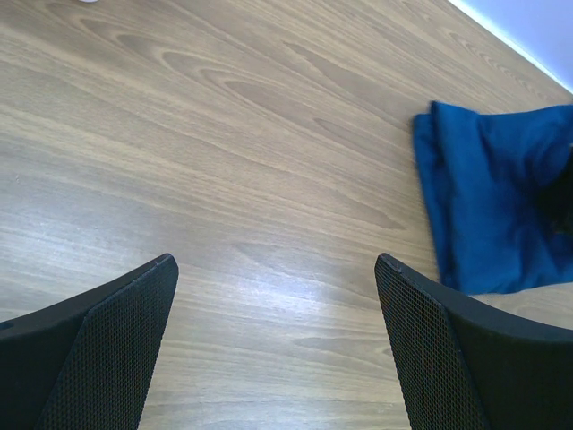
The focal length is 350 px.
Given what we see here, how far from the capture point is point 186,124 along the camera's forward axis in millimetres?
294

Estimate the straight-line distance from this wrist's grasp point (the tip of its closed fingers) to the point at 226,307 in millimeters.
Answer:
143

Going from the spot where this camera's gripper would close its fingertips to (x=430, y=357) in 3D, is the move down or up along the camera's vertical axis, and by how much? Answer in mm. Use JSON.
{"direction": "down", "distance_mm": 18}

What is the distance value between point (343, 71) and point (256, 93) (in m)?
0.12

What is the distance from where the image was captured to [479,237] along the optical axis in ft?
1.33

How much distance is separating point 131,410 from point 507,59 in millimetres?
695

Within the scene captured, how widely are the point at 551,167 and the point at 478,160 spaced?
8.9 cm

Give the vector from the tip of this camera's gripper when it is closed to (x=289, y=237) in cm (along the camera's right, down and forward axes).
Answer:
(0.7, -0.2, 16.6)

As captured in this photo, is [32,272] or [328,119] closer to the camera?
[32,272]

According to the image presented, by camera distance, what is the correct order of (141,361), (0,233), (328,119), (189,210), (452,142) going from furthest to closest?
(452,142)
(328,119)
(189,210)
(0,233)
(141,361)

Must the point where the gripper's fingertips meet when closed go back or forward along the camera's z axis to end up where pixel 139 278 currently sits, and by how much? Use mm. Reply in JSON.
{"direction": "back", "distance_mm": 35}

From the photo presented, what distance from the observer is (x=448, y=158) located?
0.41m

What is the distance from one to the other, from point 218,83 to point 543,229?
1.368ft

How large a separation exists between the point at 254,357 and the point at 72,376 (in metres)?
0.21

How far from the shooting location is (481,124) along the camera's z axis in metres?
0.46

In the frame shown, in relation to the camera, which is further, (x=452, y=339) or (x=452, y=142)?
(x=452, y=142)

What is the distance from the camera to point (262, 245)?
0.30m

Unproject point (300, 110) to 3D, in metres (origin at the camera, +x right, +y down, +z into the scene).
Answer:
(0.012, -0.109, 0.352)

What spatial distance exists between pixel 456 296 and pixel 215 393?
0.720ft

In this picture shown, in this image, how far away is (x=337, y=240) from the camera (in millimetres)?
338

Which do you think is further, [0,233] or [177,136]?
[177,136]

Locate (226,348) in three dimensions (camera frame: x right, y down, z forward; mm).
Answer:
(-48, 99, 269)

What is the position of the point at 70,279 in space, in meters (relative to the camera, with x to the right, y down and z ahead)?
(-0.147, 0.041, 0.233)

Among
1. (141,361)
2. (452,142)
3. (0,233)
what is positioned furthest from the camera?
(452,142)

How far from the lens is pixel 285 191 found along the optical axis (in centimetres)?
32.3

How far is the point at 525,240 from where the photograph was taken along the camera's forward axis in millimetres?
427

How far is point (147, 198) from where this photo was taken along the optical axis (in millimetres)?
267
